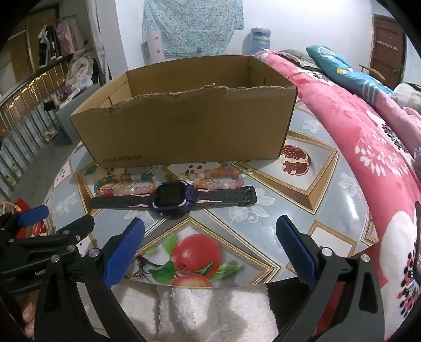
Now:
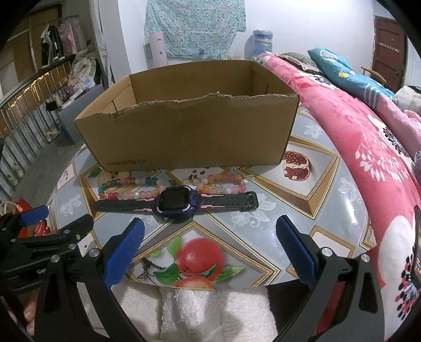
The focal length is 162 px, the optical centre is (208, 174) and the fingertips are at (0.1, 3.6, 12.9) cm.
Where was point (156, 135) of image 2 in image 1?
[151, 129]
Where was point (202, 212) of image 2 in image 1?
[199, 207]
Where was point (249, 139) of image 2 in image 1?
[246, 132]
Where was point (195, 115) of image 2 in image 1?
[190, 107]
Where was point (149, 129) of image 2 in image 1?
[144, 122]
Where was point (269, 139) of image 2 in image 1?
[267, 132]
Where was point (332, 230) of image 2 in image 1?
[333, 226]
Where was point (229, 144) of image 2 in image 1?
[225, 137]
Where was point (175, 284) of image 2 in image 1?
[171, 282]
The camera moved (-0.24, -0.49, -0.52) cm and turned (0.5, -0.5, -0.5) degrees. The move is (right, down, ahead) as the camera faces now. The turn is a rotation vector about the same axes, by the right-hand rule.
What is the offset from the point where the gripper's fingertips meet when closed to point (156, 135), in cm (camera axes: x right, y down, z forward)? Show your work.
Match in image 1: (151, 129)
Lens distortion: small
With the camera's turn undone = (151, 129) rotated by (-0.5, 0.5, 0.5) degrees = (153, 130)
Shift in y = 130 - 135 = -5 px, too small to triangulate
Depth ≈ 19.1 cm
Right of the camera ≈ -6.5 cm
Down from the camera ≈ -4.8 cm
Offset = (right, down, depth) - fingertips = (-6.5, -4.8, 19.1) - (0.1, 3.6, 12.9) = (-6.6, -8.4, 6.2) cm
Between the fingers? no
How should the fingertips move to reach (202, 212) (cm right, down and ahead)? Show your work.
Match in image 1: (199, 207)
Lens distortion: small
With the camera's turn undone = (199, 207) rotated by (-0.5, 0.5, 0.5) degrees = (200, 208)
Shift in y = 208 - 212 = -4 px, too small to triangulate
Depth ≈ 19.3 cm
Right of the camera = (x - centre x) · depth / focal length = (202 - 208) · 19.3 / 162 = -0.7 cm
Down from the camera = (y - centre y) · depth / focal length = (212 - 174) · 19.3 / 162 = 4.5 cm
Offset = (right, down, depth) - fingertips = (-0.7, 4.5, 19.3) - (0.1, 3.6, 12.9) = (-0.8, 0.9, 6.4) cm
Between the fingers? no
